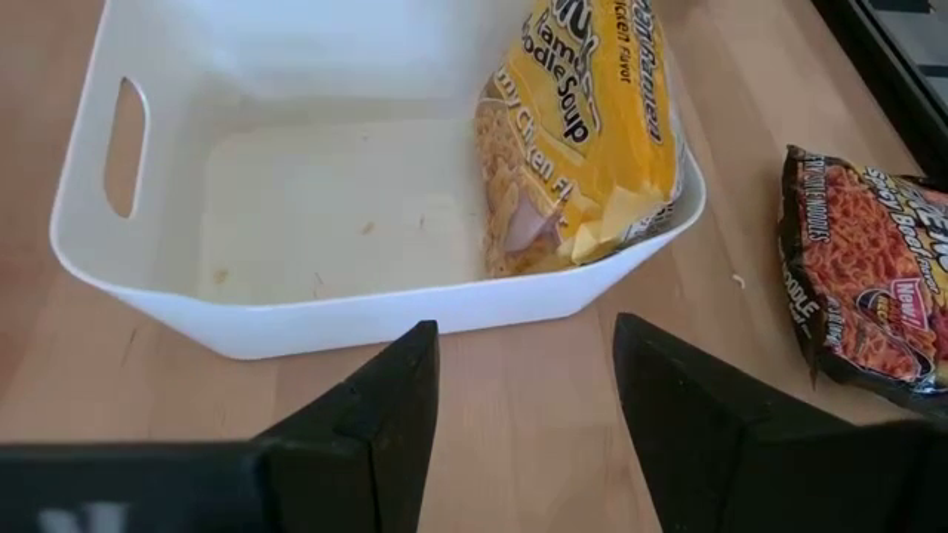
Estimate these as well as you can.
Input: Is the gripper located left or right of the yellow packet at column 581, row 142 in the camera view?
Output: left
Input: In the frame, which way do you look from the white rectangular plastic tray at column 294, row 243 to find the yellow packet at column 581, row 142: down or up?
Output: up
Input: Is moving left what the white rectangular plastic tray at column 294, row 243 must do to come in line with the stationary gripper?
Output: Nope
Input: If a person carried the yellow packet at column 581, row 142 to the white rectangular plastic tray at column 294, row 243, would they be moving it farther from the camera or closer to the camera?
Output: farther
